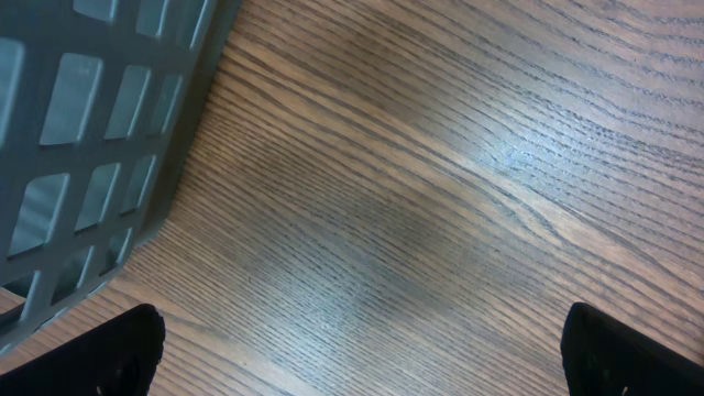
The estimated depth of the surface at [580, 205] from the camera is 173 millimeters.
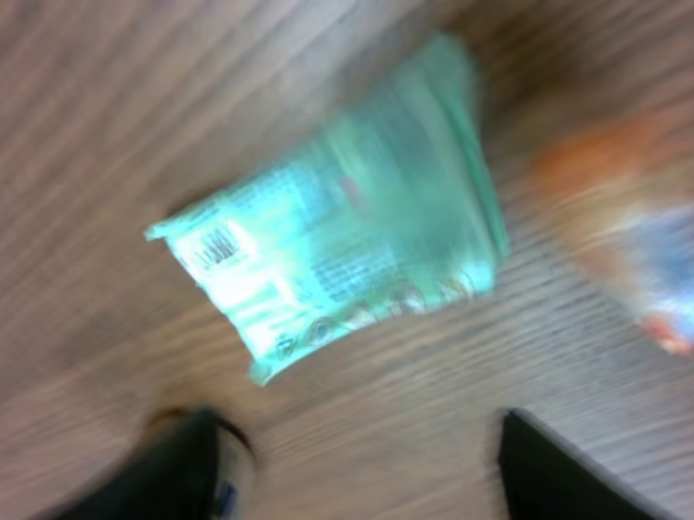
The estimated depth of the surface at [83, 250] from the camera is 208 millimeters.
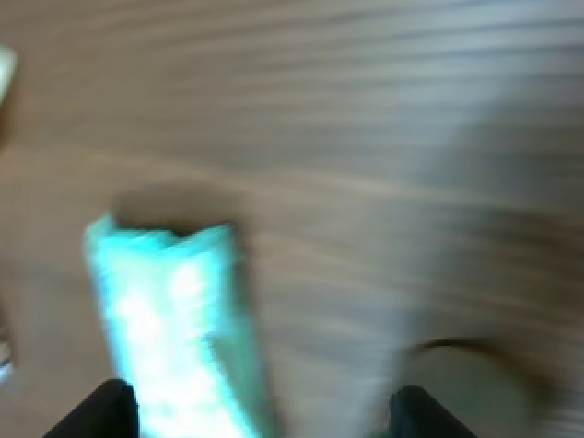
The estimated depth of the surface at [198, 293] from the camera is 268 millimeters.
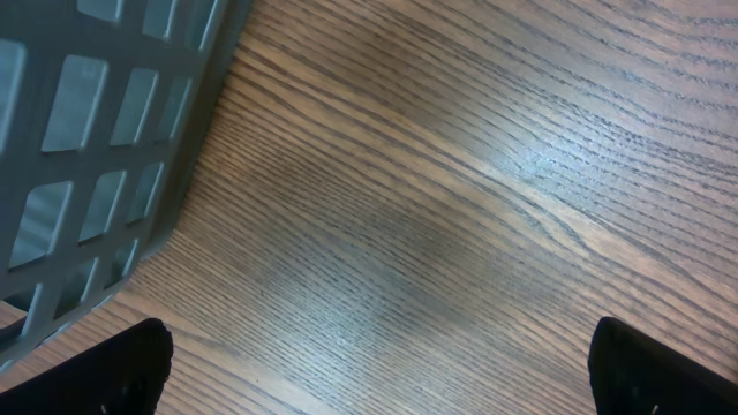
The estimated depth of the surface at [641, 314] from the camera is 178 millimeters.
